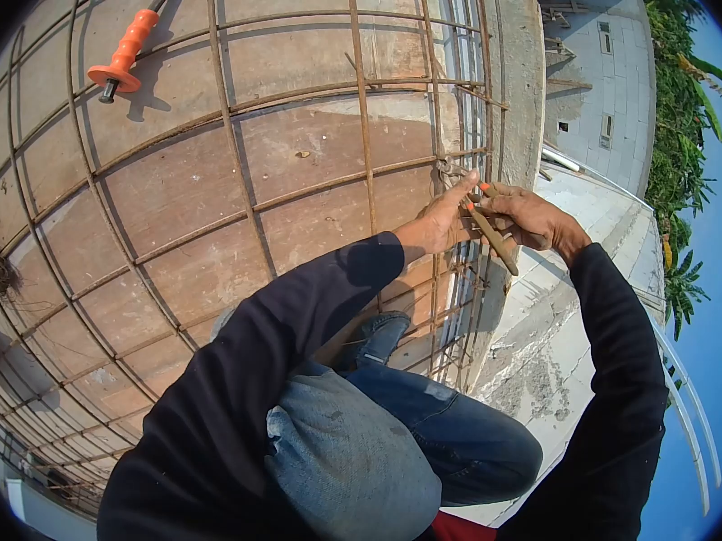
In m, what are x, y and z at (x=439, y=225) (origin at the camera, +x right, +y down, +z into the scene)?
(0.107, -0.062, 0.367)

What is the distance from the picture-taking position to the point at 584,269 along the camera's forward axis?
9.64 inches

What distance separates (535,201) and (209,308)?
483mm

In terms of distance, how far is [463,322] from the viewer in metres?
0.81

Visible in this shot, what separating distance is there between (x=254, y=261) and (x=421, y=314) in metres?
0.44

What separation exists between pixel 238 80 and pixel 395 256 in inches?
11.92

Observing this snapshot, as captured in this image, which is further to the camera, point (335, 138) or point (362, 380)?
point (362, 380)

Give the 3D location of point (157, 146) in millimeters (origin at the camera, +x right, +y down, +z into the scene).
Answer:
(-247, -151, 243)

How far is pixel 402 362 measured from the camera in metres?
0.74

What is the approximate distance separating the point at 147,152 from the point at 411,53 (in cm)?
40.8

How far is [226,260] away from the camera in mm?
365

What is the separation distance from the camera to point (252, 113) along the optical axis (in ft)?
0.95

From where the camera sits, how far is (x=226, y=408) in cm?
14.9

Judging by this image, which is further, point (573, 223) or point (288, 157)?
point (288, 157)

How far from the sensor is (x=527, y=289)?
1.35 m

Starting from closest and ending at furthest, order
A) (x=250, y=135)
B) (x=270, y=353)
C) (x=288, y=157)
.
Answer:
(x=270, y=353) < (x=250, y=135) < (x=288, y=157)

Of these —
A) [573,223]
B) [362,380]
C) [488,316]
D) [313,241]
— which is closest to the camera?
[573,223]

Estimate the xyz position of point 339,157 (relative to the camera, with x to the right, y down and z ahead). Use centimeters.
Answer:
(-3.1, -16.4, 38.0)

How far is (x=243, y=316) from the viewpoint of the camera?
0.826 ft

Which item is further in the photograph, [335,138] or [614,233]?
[614,233]

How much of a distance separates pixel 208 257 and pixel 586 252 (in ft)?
1.60

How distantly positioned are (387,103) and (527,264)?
154.2 centimetres

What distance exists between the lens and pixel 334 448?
127mm
